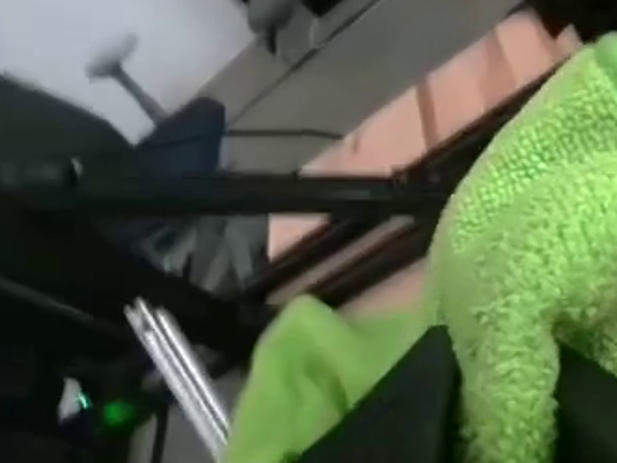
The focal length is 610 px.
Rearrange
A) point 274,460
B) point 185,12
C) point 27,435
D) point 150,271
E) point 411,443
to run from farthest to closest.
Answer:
point 185,12 > point 27,435 > point 150,271 > point 274,460 > point 411,443

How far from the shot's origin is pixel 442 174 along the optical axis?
0.39 meters

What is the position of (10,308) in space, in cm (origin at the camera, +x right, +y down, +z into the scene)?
(-27.5, 7.4, 63.5)

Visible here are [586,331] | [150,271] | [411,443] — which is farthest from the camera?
[150,271]

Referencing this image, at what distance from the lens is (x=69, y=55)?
10.775 ft

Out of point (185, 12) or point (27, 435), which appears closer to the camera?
point (27, 435)

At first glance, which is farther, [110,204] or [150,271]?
[150,271]

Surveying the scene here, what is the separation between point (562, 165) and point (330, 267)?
382mm

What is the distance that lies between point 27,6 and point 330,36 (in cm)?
139.5

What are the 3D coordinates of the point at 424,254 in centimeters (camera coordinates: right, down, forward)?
(8.1, 1.6, 41.5)

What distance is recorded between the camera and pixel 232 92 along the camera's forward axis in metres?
3.52

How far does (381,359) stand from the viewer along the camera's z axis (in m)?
0.38

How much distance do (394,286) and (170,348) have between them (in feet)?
0.56

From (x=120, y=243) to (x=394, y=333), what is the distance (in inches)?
7.92

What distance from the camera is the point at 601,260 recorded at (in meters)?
0.08

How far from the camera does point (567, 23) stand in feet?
0.88

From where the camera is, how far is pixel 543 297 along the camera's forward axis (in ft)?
0.26

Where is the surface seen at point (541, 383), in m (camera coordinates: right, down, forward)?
(0.031, 0.020, 0.076)

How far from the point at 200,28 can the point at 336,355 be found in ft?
10.96

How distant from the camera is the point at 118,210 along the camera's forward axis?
393 millimetres

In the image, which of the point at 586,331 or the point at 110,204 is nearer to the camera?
the point at 586,331

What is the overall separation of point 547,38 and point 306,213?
226mm

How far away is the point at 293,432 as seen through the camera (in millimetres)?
376
